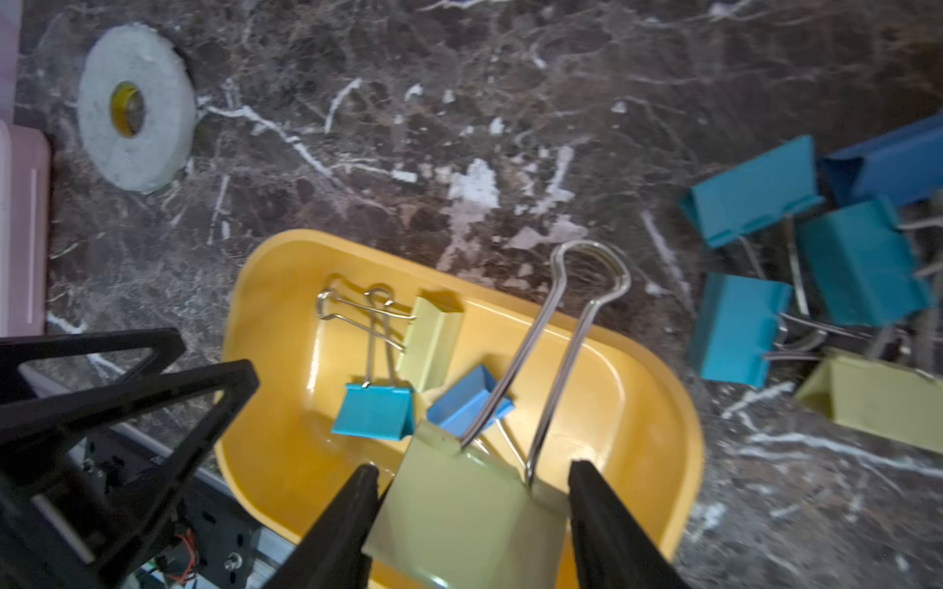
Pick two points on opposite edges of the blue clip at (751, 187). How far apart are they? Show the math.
Real span ≈ 3.2 cm
Edges: (741, 164), (770, 225)
Span in pixels = √((770 − 741)² + (225 − 164)²) = 68 px
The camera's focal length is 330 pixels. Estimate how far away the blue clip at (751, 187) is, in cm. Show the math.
Depth = focal length × real span ÷ span in pixels = 330 × 3.2 ÷ 68 = 15.5 cm
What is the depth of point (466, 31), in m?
0.208
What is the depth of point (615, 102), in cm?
19.0
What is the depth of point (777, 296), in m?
0.158
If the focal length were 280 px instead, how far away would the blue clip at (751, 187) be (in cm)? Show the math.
Depth = focal length × real span ÷ span in pixels = 280 × 3.2 ÷ 68 = 13.2 cm
